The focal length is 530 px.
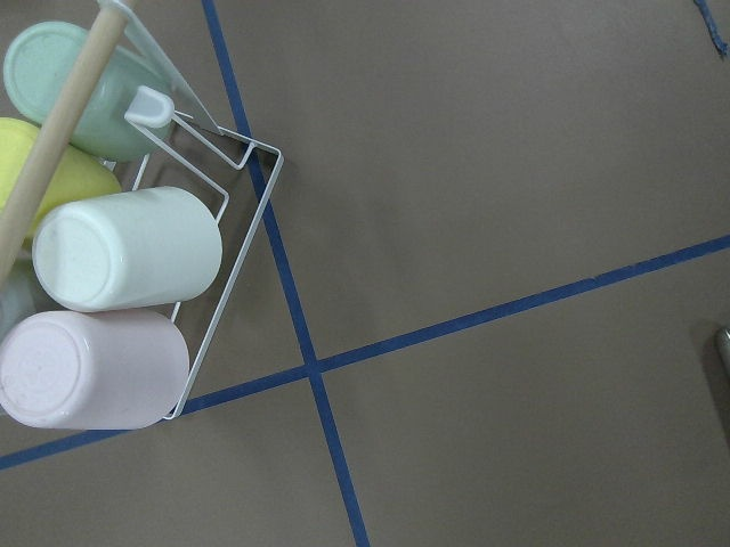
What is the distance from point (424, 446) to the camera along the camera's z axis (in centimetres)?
41.3

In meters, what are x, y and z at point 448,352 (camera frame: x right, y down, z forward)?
(0.066, 0.060, 0.420)

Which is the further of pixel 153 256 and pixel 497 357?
pixel 497 357

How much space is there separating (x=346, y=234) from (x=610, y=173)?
0.222 m

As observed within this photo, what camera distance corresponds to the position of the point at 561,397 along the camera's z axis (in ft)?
1.360

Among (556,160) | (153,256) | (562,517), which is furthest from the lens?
(556,160)

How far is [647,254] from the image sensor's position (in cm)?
42.6

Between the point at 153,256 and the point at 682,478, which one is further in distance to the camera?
the point at 682,478

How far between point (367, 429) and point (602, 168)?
0.284m

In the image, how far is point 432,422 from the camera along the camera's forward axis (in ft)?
1.360

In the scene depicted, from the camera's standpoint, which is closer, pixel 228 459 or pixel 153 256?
pixel 153 256

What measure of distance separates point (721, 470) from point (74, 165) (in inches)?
19.84

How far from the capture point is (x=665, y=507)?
404 millimetres

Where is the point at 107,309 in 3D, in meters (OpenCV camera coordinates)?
(-0.140, 0.018, 0.288)

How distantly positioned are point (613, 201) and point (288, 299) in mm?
275

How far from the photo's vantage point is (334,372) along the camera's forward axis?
42.1 cm

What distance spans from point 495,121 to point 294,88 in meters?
0.170

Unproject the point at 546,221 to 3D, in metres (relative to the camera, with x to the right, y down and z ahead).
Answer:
(0.147, -0.045, 0.430)

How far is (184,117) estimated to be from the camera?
17.51 inches

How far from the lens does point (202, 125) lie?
17.15 inches

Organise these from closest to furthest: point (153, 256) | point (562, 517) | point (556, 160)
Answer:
point (153, 256) → point (562, 517) → point (556, 160)

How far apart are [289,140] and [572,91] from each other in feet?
0.785

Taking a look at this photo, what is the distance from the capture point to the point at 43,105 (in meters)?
0.288
